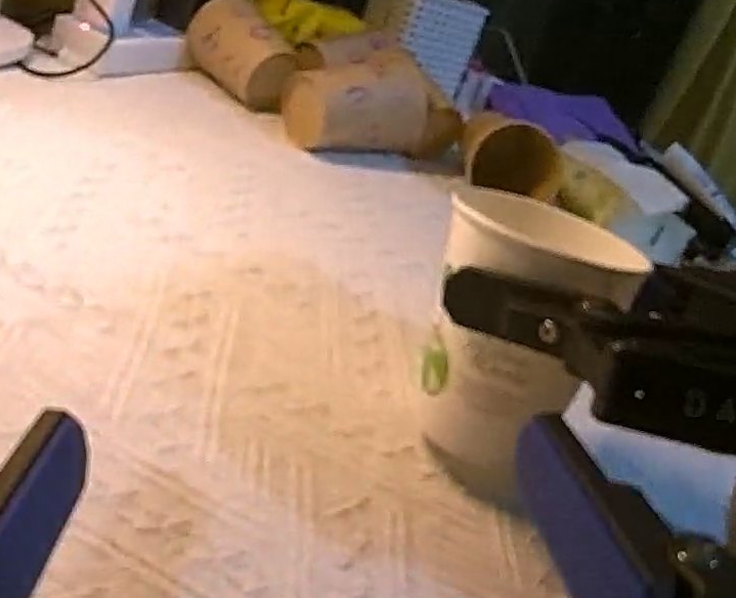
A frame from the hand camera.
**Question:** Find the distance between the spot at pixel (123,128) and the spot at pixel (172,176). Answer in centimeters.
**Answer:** 6.1 centimeters

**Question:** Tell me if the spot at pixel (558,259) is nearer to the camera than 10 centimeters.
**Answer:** no

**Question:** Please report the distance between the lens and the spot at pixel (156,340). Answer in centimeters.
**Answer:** 21.9 centimeters

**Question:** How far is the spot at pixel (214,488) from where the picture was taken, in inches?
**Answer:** 7.0 inches

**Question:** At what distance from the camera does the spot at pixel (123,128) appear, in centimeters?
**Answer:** 34.8 centimeters

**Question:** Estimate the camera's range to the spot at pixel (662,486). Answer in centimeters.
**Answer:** 26.6 centimeters

